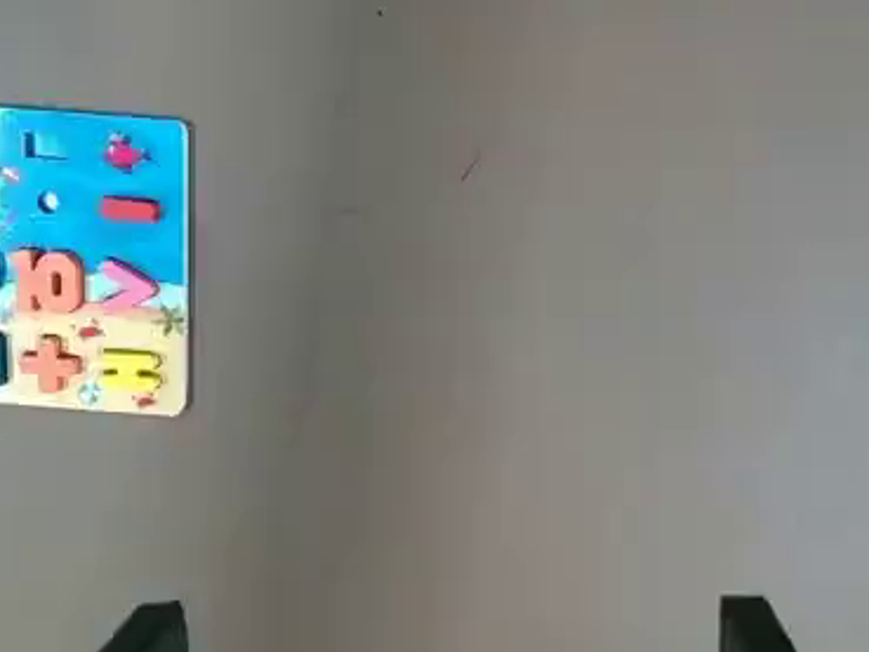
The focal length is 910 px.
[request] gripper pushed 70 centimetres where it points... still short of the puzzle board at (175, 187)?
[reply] no
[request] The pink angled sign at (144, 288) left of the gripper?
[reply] yes
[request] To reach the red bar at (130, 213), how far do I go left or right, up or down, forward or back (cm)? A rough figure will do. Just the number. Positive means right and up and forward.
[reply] -22, 5, 38
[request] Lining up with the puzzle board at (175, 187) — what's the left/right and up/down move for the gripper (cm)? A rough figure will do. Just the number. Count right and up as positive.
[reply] -19, 7
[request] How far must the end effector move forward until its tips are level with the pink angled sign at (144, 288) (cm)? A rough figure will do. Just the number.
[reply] 39
